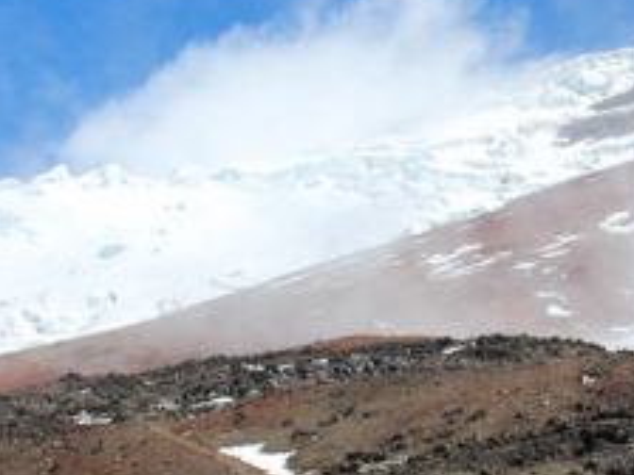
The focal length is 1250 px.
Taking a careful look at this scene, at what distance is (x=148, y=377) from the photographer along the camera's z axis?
4219 cm

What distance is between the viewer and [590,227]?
60461 mm

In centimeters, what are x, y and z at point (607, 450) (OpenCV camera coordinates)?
(310, 230, 1312)

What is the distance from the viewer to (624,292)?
49.3 metres

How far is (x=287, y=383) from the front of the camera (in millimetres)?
35583

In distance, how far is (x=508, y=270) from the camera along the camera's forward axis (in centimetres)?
5607

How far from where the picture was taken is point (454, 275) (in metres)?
57.3

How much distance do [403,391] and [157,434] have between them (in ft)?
17.5

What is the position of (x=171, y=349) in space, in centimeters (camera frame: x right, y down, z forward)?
(-619, 488, 5583)

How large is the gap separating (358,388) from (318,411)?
1.42m

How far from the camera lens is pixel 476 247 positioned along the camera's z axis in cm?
6301

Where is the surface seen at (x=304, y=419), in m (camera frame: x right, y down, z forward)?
(-0.22, 3.48, 24.10)

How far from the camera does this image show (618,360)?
2218cm

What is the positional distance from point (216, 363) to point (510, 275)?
56.4ft

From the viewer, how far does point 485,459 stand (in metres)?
14.8
